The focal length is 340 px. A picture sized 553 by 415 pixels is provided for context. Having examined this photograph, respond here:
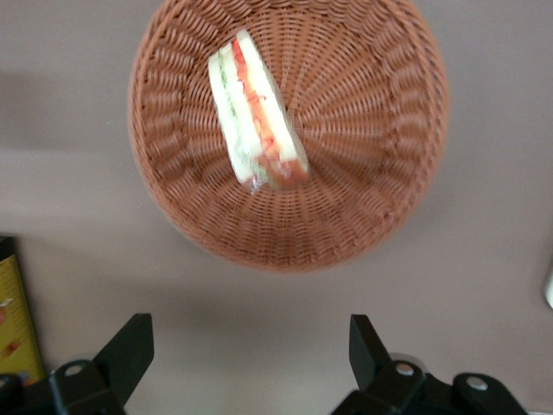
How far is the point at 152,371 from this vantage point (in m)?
0.48

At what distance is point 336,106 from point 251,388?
15.76 inches

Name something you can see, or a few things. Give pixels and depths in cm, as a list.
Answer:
- sandwich (257, 117): 26.2 cm

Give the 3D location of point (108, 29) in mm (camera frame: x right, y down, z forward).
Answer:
(-174, -186, 340)

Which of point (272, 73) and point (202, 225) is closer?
point (272, 73)

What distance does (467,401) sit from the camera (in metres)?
0.09

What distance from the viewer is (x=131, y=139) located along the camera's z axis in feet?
1.06

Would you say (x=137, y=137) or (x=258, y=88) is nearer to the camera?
(x=258, y=88)

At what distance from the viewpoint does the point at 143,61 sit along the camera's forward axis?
299 millimetres

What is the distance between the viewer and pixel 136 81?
12.04 inches

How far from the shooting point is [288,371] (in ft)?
1.53

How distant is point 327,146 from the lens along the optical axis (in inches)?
13.75

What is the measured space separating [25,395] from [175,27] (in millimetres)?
297

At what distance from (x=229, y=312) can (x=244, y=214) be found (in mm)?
142

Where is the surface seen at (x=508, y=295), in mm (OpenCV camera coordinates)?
(278, 101, 403)

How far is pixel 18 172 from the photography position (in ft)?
1.31

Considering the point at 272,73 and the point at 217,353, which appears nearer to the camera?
the point at 272,73

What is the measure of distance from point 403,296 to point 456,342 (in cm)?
10.0
